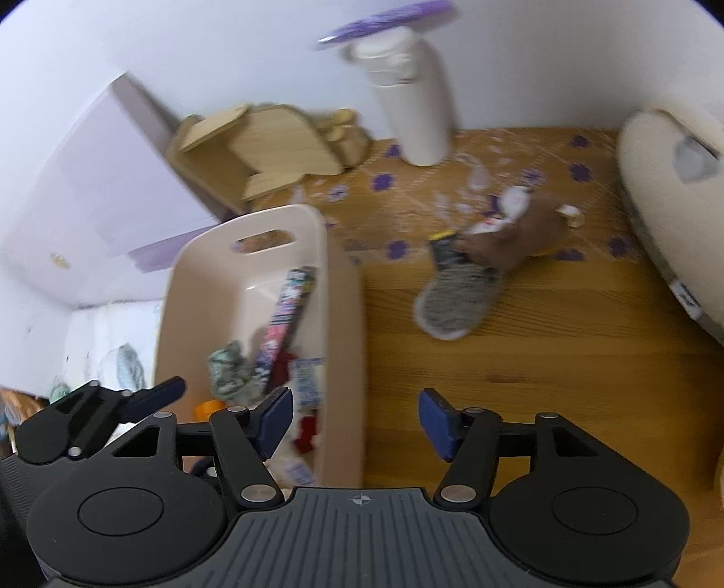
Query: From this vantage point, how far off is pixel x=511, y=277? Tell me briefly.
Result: Approximately 12 inches.
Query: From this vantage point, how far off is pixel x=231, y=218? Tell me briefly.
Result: Approximately 20 inches.
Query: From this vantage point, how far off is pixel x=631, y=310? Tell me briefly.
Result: Approximately 10 inches.
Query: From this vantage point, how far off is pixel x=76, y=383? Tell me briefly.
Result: Approximately 45 inches.
